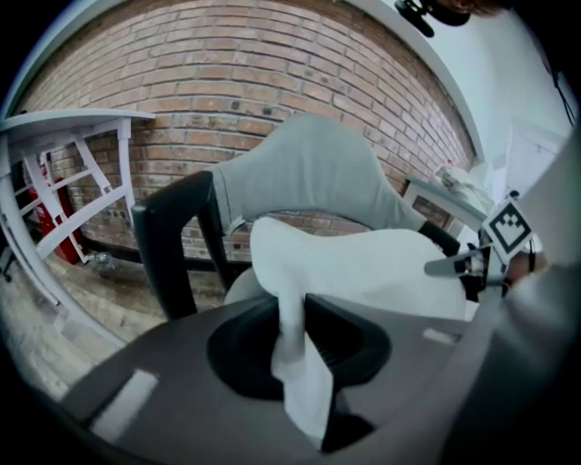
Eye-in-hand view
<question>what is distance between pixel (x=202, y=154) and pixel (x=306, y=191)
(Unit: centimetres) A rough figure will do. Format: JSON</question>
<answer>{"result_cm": 40}</answer>
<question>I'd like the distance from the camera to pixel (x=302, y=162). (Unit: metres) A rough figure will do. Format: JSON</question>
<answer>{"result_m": 0.31}</answer>
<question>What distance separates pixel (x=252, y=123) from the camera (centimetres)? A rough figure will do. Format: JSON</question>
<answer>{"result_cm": 39}</answer>
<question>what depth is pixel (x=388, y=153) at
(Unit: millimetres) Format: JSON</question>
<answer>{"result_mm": 537}</answer>
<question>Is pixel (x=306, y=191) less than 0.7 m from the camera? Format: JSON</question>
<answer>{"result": true}</answer>
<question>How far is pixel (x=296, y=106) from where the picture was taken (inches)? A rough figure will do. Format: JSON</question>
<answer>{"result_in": 15}</answer>
